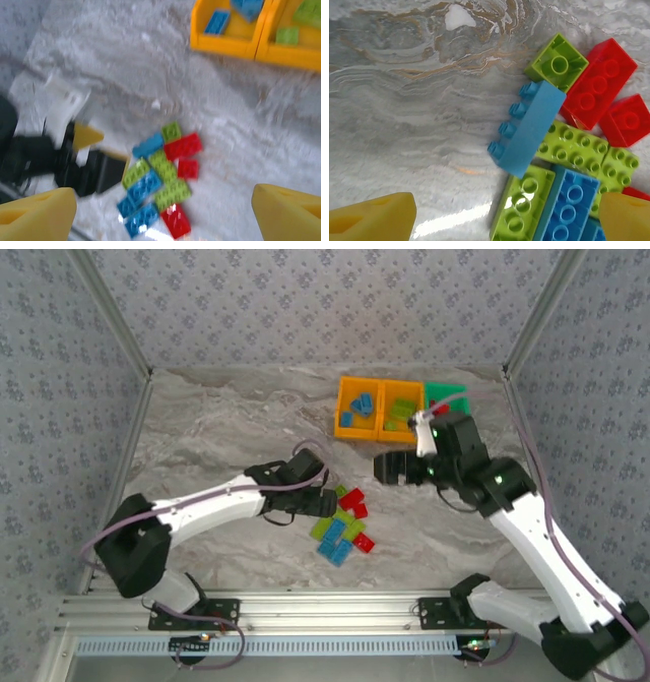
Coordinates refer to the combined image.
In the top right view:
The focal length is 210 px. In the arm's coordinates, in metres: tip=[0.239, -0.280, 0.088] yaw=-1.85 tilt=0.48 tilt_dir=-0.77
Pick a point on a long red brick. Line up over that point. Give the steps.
Long red brick: pixel (599, 83)
Where the gripper would land: (484, 166)
Error right in the image ≈ 0.083 m
Error up in the image ≈ 0.063 m
Image right, in the arm's axes = (cos(yaw), sin(yaw)) = (cos(-1.85), sin(-1.85)) = (-0.276, -0.961)
Image up, in the arm's axes = (-sin(yaw), cos(yaw)) = (0.961, -0.276)
Move = error right * image right + error up * image up = 0.083 * (-0.276, -0.961) + 0.063 * (0.961, -0.276) = (0.038, -0.097) m
Target = tip + move = (0.239, -0.280) + (0.038, -0.097) = (0.277, -0.377) m
Length of the move = sqrt(0.038^2 + (-0.097)^2) = 0.104 m
Already lined up (within 0.02 m)? 0.104 >= 0.02, so no
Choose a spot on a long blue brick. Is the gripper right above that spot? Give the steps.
Long blue brick: pixel (528, 129)
Where the gripper would land: (484, 166)
Error right in the image ≈ 0.023 m
Error up in the image ≈ 0.031 m
Image right, in the arm's axes = (cos(yaw), sin(yaw)) = (cos(-1.85), sin(-1.85)) = (-0.276, -0.961)
Image up, in the arm's axes = (-sin(yaw), cos(yaw)) = (0.961, -0.276)
Move = error right * image right + error up * image up = 0.023 * (-0.276, -0.961) + 0.031 * (0.961, -0.276) = (0.023, -0.031) m
Target = tip + move = (0.239, -0.280) + (0.023, -0.031) = (0.262, -0.311) m
Length of the move = sqrt(0.023^2 + (-0.031)^2) = 0.039 m
Lined up (within 0.02 m)? 0.039 >= 0.02, so no
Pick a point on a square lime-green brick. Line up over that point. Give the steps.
Square lime-green brick: pixel (556, 61)
Where the gripper would land: (484, 166)
Error right in the image ≈ 0.049 m
Error up in the image ≈ 0.079 m
Image right, in the arm's axes = (cos(yaw), sin(yaw)) = (cos(-1.85), sin(-1.85)) = (-0.276, -0.961)
Image up, in the arm's axes = (-sin(yaw), cos(yaw)) = (0.961, -0.276)
Move = error right * image right + error up * image up = 0.049 * (-0.276, -0.961) + 0.079 * (0.961, -0.276) = (0.062, -0.069) m
Target = tip + move = (0.239, -0.280) + (0.062, -0.069) = (0.301, -0.349) m
Length of the move = sqrt(0.062^2 + (-0.069)^2) = 0.093 m
Already lined up (within 0.02 m)? 0.093 >= 0.02, so no
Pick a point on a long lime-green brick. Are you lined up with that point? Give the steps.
Long lime-green brick: pixel (571, 146)
Where the gripper would land: (484, 166)
Error right in the image ≈ 0.067 m
Error up in the image ≈ 0.015 m
Image right, in the arm's axes = (cos(yaw), sin(yaw)) = (cos(-1.85), sin(-1.85)) = (-0.276, -0.961)
Image up, in the arm's axes = (-sin(yaw), cos(yaw)) = (0.961, -0.276)
Move = error right * image right + error up * image up = 0.067 * (-0.276, -0.961) + 0.015 * (0.961, -0.276) = (-0.004, -0.069) m
Target = tip + move = (0.239, -0.280) + (-0.004, -0.069) = (0.235, -0.349) m
Length of the move = sqrt((-0.004)^2 + (-0.069)^2) = 0.069 m
Lined up (within 0.02 m)? 0.069 >= 0.02, so no
